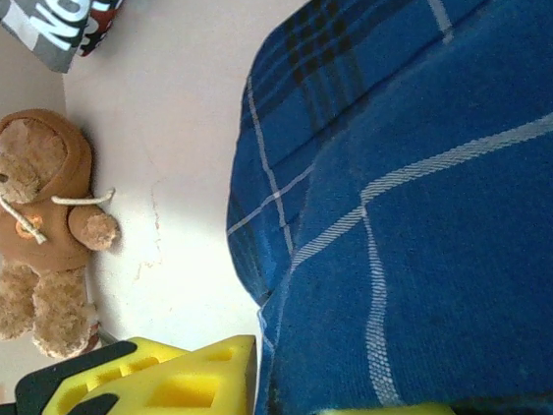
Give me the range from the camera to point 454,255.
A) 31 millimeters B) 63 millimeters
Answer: B
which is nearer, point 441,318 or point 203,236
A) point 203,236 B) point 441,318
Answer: B
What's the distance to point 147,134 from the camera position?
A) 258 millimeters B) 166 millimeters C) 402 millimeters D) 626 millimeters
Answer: C
